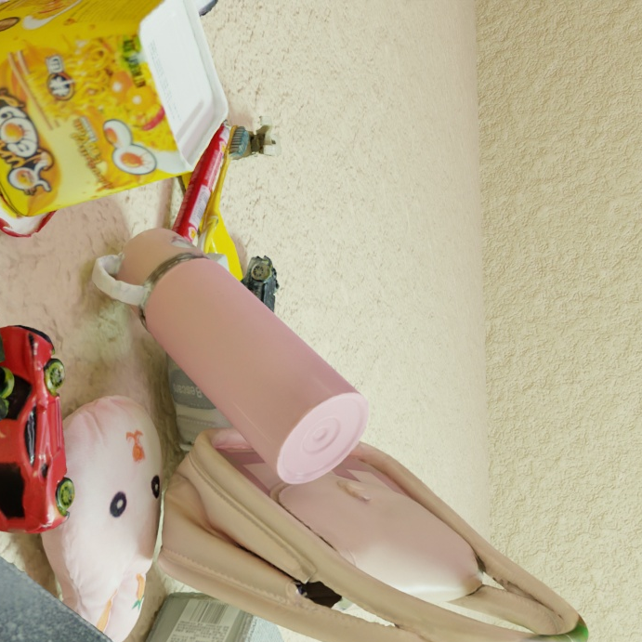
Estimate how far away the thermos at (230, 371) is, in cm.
52.1
